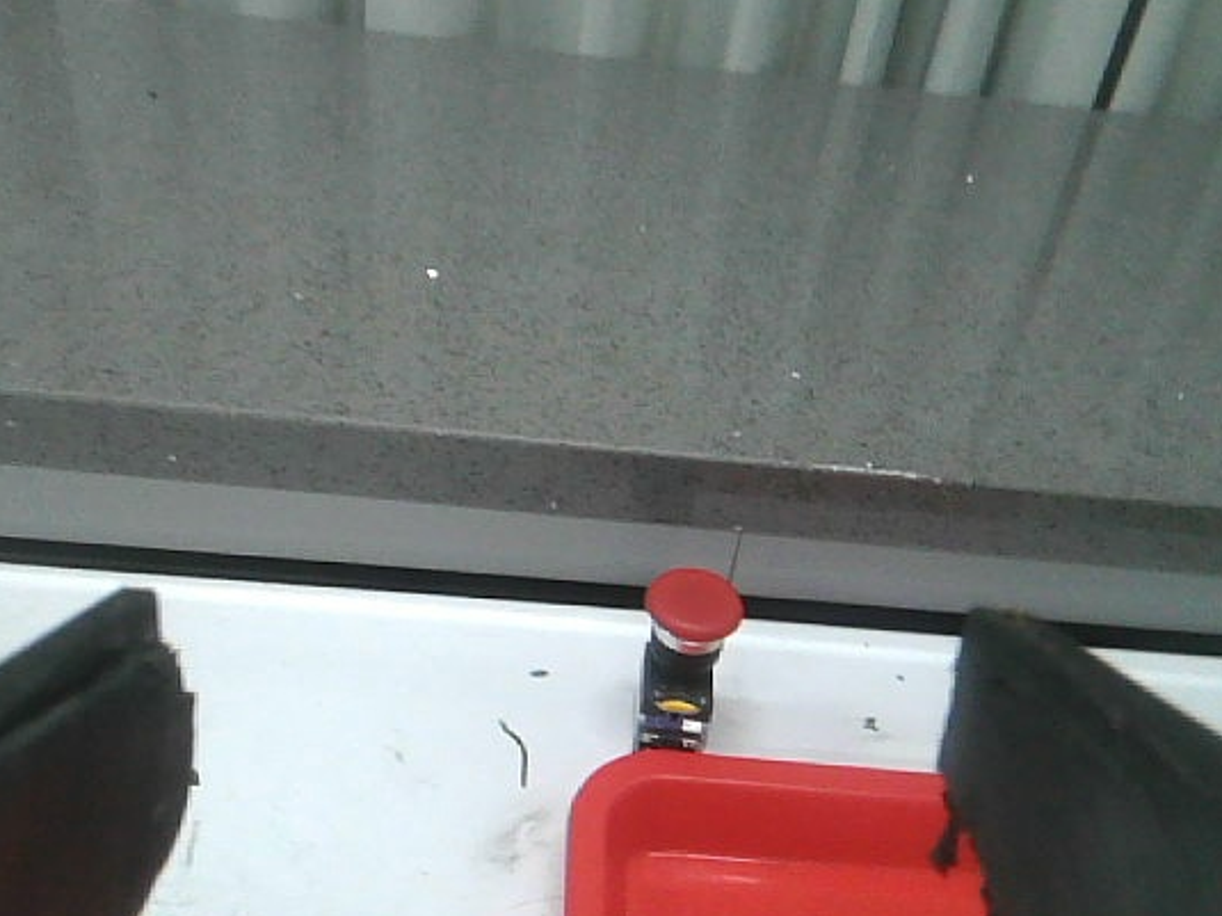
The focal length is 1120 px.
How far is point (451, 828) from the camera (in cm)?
43.2
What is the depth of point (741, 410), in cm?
52.8
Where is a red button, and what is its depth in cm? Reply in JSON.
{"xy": [697, 604], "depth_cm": 44.0}
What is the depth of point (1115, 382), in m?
0.594
